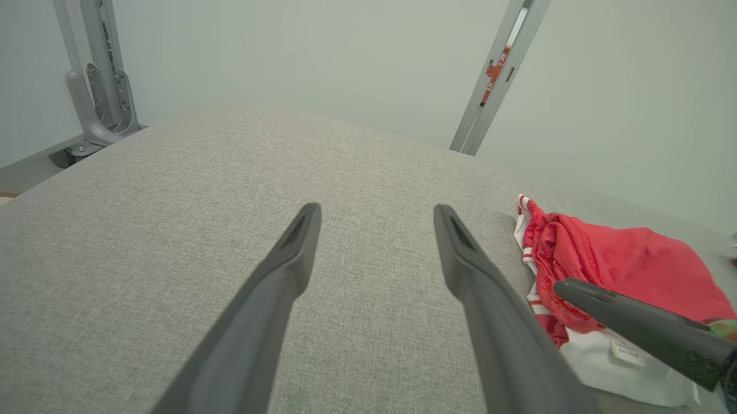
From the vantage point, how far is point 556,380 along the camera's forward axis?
0.052 meters

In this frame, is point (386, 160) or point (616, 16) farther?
point (616, 16)

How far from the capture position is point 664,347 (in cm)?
13.5

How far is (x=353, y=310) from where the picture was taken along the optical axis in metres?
0.205

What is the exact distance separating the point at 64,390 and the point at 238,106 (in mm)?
420

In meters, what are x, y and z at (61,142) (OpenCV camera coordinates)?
(-0.812, -0.146, 0.703)

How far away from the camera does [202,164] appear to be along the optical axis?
0.300 m

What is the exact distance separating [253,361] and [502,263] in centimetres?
26.1

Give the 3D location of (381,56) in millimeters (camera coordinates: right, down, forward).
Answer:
(34, -358, 708)

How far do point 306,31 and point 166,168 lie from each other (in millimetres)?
569

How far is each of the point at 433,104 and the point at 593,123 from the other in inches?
16.58

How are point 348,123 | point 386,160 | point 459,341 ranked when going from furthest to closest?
point 348,123, point 386,160, point 459,341

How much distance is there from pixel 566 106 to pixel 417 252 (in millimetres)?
705

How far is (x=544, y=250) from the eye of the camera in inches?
10.04

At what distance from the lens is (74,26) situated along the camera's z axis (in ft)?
2.201

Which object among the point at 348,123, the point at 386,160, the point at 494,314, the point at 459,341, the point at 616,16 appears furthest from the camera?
the point at 616,16

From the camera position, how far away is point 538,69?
0.673 meters

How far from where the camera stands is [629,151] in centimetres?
74.7

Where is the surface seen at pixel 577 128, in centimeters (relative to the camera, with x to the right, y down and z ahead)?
(55.7, -18.4, 73.4)

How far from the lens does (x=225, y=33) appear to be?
722 millimetres

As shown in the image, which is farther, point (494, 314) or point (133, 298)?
point (133, 298)

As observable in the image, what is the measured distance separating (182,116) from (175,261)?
294 mm
